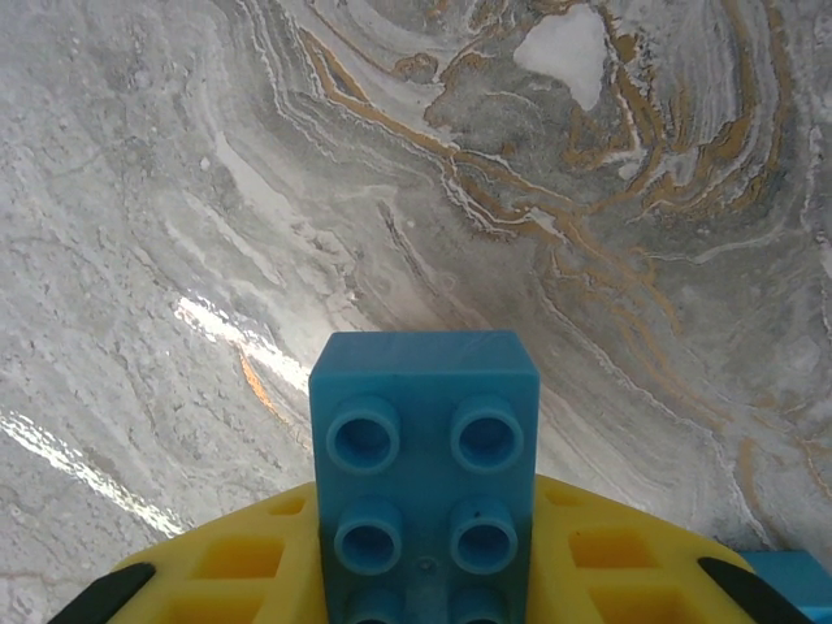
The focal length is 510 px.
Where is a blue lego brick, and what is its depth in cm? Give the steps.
Position in the image: (425, 415)
Edge pixels: (316, 477), (533, 477)
Apparent size = 533 − 316 = 217 px
Physical size ≈ 3.2 cm
Distance = focal length × physical size / apparent size = 510 × 3.2 / 217 = 7.5 cm
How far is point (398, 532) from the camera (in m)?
0.074
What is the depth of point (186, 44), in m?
0.119
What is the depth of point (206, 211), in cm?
12.8
